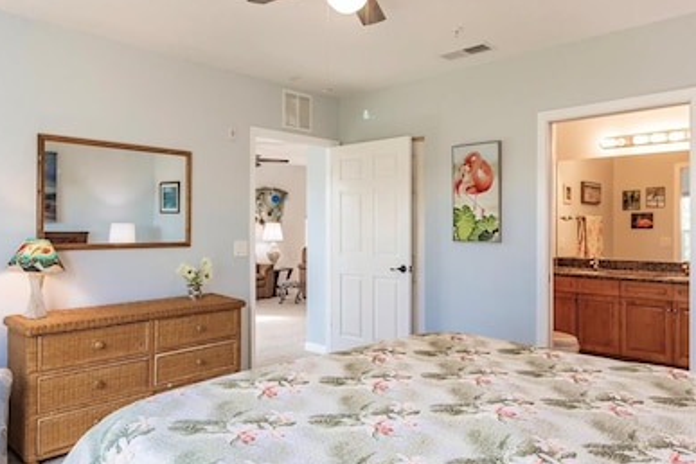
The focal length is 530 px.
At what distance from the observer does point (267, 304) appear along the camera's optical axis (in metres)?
8.89

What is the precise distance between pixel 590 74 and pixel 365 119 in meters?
2.01

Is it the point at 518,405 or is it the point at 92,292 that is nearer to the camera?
the point at 518,405

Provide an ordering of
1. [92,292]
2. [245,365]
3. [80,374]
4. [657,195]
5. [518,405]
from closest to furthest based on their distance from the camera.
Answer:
[518,405], [80,374], [92,292], [245,365], [657,195]

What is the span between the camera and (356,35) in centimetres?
343

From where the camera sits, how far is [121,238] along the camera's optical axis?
143 inches

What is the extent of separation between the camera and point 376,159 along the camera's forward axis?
4.73 metres

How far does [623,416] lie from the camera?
154cm

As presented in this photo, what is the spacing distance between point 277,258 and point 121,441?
27.5ft

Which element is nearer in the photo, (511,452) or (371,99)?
(511,452)

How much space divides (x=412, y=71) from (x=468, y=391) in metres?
3.08

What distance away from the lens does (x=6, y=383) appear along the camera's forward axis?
2.58 metres

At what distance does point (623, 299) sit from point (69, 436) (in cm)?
440

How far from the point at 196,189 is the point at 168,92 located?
73 centimetres

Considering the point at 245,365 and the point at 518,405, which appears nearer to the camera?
the point at 518,405

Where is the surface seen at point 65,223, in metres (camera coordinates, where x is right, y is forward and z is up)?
(-1.79, 3.39, 0.05)

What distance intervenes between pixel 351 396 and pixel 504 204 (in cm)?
262

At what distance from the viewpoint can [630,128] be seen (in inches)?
209

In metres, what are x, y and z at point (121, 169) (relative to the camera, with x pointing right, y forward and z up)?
(-1.55, 3.64, 0.42)

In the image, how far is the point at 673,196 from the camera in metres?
5.22

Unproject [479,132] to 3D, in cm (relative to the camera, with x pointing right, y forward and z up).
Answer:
(102, 412, 78)

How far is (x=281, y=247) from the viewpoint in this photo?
10163 millimetres

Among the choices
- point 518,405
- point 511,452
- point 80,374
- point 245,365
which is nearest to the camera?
point 511,452
